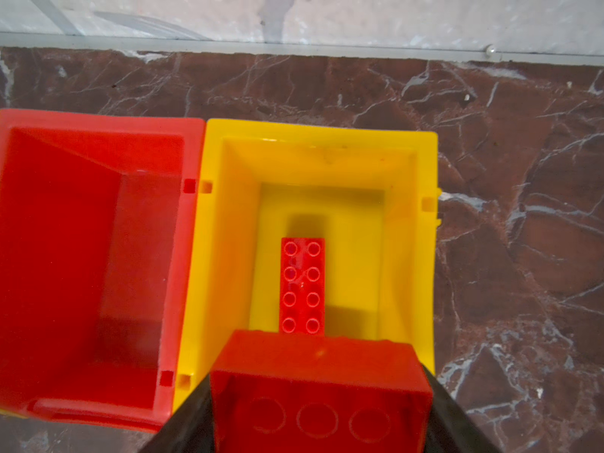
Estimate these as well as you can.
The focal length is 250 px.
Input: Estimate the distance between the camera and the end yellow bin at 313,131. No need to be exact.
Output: ~13 centimetres
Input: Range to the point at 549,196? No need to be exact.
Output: ~19 centimetres
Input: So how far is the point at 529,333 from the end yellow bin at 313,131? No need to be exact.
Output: ~21 centimetres
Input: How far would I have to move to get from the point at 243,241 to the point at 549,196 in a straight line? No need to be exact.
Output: ~23 centimetres
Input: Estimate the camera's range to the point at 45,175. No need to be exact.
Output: ~17 centimetres
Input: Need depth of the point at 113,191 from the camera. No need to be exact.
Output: ~22 centimetres
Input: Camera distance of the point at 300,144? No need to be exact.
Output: ~13 centimetres
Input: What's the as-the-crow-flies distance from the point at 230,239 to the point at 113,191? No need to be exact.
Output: ~13 centimetres
